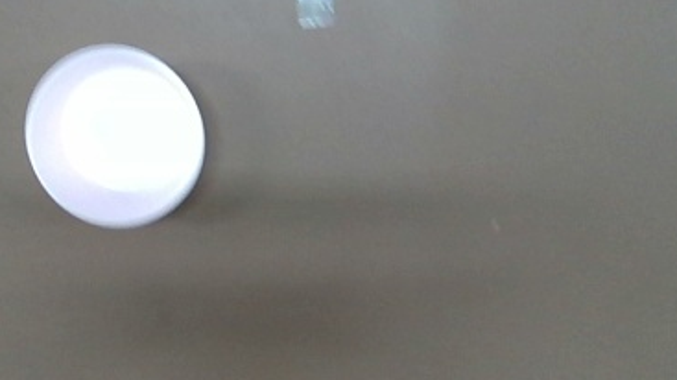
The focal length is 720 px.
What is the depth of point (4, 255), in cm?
54.0
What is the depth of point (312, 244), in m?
0.529
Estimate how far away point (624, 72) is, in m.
0.501
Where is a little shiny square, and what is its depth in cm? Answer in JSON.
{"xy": [314, 2], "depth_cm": 50.2}
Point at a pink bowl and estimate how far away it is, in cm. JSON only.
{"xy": [117, 135], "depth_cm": 52.0}
